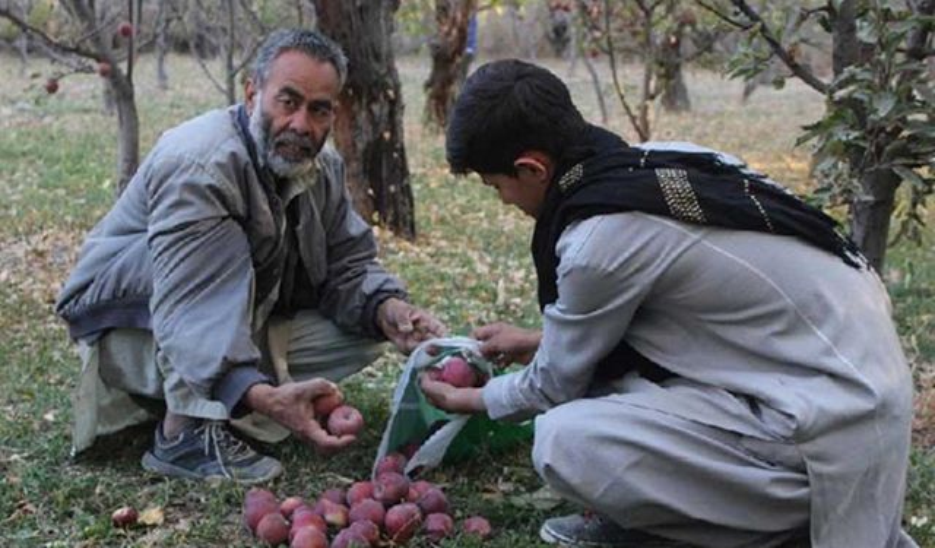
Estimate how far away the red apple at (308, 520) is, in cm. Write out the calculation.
Endpoints: (291, 524), (326, 524)
True size ≈ 8.8 cm
Size in pixels = 326 − 291 = 35 px
Focal length ≈ 1240 px
Distance from the camera = focal length × true size / size in pixels = 1240 × 8.8 / 35 = 311.8 cm
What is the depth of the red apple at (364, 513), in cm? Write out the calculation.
Endpoints: (348, 511), (385, 511)
True size ≈ 9.3 cm
Size in pixels = 385 − 348 = 37 px
Distance from the camera = focal length × true size / size in pixels = 1240 × 9.3 / 37 = 311.7 cm
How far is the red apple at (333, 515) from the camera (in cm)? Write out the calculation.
Endpoints: (316, 507), (347, 519)
True size ≈ 8.7 cm
Size in pixels = √((347 − 316)² + (519 − 507)²) = 33 px
Distance from the camera = focal length × true size / size in pixels = 1240 × 8.7 / 33 = 326.9 cm
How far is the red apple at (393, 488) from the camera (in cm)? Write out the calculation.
Endpoints: (374, 488), (408, 488)
True size ≈ 9.1 cm
Size in pixels = 408 − 374 = 34 px
Distance from the camera = focal length × true size / size in pixels = 1240 × 9.1 / 34 = 331.9 cm
